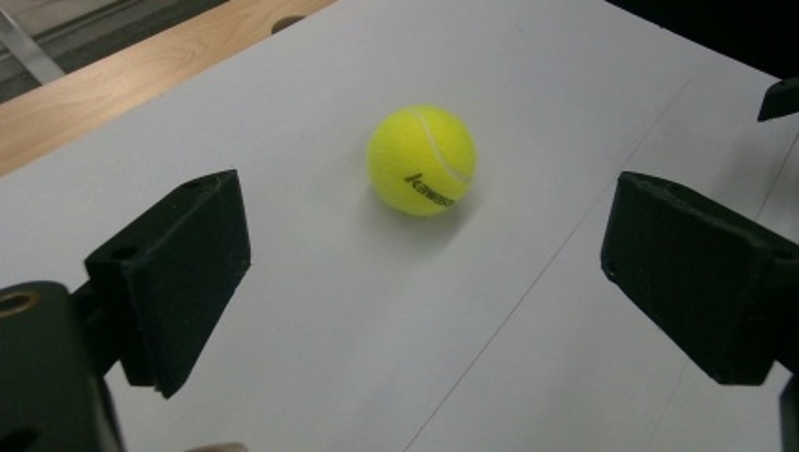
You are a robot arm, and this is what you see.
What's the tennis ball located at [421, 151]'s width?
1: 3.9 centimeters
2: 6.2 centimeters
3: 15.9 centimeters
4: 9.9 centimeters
2

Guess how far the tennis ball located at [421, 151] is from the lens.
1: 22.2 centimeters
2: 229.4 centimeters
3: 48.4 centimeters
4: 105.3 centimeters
1

